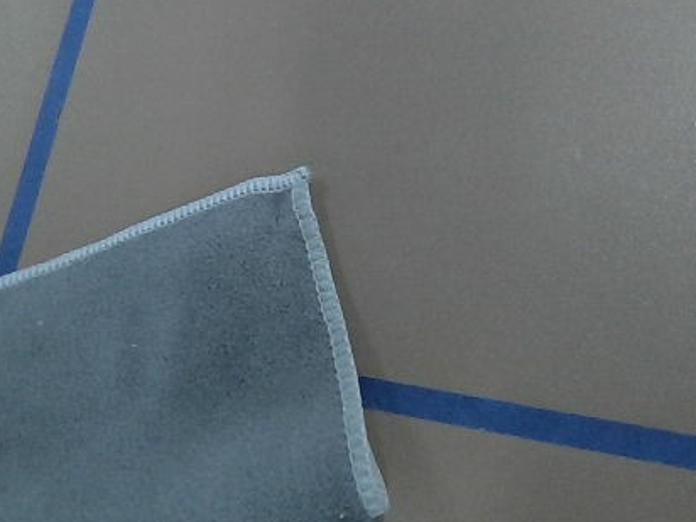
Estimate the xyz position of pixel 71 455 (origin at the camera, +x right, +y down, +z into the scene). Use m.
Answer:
(-0.094, 0.066, 0.271)

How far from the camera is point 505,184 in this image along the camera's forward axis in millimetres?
262

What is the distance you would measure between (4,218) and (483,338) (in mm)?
190

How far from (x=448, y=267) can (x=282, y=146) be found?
0.077 metres

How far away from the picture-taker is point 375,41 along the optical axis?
0.288 m

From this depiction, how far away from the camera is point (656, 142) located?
25.3cm

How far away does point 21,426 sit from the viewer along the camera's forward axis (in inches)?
11.01

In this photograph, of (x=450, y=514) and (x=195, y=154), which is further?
(x=195, y=154)

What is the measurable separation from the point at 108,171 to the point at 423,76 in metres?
0.125

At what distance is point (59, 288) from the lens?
29.3 centimetres

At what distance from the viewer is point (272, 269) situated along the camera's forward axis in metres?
0.274

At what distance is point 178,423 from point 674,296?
0.548 ft

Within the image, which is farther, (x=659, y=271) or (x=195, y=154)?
(x=195, y=154)

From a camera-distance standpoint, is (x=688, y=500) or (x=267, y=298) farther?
(x=267, y=298)

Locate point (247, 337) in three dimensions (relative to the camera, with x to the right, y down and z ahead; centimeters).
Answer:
(-3.4, 2.6, 27.0)

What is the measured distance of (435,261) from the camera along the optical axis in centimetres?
26.1

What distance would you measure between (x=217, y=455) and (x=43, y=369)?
0.245ft

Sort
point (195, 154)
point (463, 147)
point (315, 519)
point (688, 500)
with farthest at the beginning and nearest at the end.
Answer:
point (195, 154) > point (463, 147) > point (315, 519) > point (688, 500)

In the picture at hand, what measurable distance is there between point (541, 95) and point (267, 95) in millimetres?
101

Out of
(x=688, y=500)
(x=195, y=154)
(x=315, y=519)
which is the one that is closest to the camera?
(x=688, y=500)

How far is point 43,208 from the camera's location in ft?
0.999

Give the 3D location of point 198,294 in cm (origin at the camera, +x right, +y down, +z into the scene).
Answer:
(-5.3, 1.2, 27.8)

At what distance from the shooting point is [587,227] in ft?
0.826
